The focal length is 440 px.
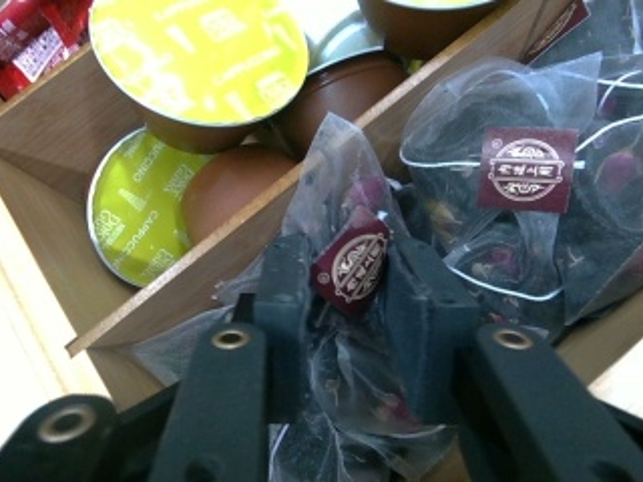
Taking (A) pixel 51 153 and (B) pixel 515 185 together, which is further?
(A) pixel 51 153

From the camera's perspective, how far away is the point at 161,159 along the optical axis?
0.13m

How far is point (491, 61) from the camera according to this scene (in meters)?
0.11

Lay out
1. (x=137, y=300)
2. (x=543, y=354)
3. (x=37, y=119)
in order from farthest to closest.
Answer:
(x=37, y=119) > (x=137, y=300) > (x=543, y=354)

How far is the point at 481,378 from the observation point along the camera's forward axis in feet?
0.20

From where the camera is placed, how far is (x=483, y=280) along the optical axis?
11.3cm

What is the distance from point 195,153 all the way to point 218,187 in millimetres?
14

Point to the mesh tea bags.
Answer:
[567, 191]

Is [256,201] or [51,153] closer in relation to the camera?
[256,201]

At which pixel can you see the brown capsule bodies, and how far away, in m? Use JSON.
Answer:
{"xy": [228, 181], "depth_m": 0.121}

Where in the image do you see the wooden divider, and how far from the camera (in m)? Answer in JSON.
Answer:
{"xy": [213, 268], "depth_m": 0.102}

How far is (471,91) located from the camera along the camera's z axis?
11.0 centimetres

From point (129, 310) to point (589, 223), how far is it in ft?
0.35

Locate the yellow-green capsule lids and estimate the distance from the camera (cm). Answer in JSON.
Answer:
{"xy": [201, 53], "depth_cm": 10.5}

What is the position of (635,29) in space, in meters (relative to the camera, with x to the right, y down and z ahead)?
(0.077, -0.052, 0.109)

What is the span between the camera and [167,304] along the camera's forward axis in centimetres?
10.1

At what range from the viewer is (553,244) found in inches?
4.26

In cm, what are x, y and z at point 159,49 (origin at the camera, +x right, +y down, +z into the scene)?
(-3.8, -4.5, 10.1)

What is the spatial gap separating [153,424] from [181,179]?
8.9 cm

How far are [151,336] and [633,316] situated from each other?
107 millimetres

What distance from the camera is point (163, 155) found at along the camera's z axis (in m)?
0.13

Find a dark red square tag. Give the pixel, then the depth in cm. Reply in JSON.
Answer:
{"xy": [527, 165], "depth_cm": 10.6}
